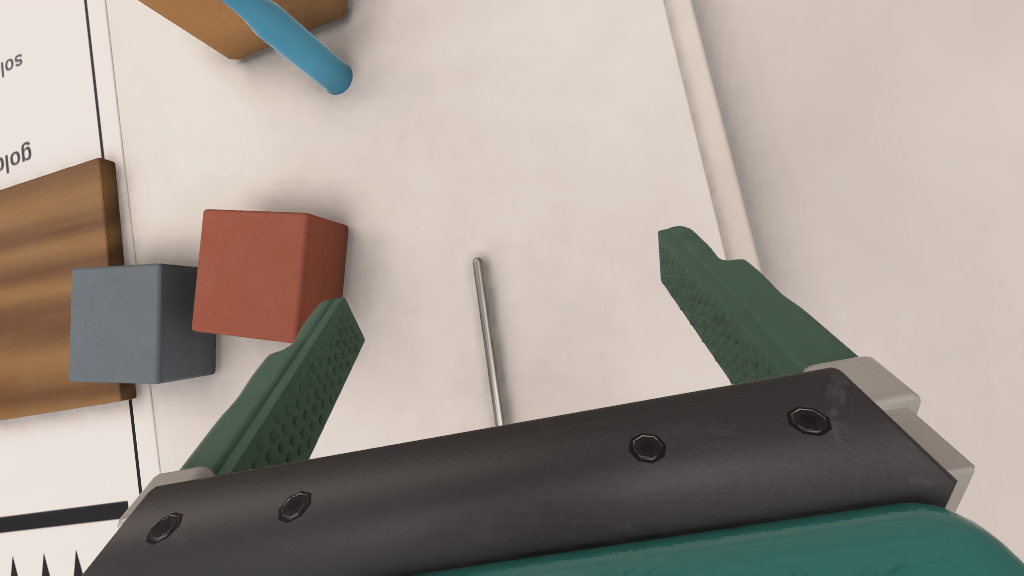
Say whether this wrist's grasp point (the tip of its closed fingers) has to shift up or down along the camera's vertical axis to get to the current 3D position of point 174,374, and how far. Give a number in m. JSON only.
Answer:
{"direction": "down", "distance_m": 0.066}

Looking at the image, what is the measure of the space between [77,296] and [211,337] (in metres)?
0.099

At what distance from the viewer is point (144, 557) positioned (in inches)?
2.34

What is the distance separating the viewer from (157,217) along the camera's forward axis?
384mm

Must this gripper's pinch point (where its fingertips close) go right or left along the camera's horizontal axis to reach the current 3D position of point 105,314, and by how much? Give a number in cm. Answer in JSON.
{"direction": "left", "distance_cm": 30.9}

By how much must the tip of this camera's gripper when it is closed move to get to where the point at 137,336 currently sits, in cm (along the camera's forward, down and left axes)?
(16.7, 3.6, 27.7)

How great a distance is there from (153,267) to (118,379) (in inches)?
3.52

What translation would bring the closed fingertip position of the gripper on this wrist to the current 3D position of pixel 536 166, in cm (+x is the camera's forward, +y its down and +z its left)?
(15.2, -8.7, -2.1)

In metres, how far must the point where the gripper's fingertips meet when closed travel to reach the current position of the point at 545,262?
0.151

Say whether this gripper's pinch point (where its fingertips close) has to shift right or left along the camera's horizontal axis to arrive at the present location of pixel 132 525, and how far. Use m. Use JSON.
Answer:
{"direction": "left", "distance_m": 0.054}

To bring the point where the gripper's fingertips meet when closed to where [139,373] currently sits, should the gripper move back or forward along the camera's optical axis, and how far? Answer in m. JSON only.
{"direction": "forward", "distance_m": 0.165}

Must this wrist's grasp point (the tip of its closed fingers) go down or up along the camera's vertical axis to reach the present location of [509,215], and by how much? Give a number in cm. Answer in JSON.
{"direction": "up", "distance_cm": 5.2}

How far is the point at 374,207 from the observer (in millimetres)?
333

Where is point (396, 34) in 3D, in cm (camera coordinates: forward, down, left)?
(33.5, -19.9, 9.1)

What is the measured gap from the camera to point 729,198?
0.278m

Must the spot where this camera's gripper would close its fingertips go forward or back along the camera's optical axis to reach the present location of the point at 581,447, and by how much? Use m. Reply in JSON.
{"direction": "back", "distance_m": 0.094}

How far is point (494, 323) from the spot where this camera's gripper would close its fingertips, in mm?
156

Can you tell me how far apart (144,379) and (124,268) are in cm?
8.6

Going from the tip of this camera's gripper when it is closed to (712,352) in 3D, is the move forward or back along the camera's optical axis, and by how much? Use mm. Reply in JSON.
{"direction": "back", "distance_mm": 39}

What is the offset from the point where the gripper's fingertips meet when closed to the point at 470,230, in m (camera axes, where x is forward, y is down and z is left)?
(0.161, -0.042, 0.027)
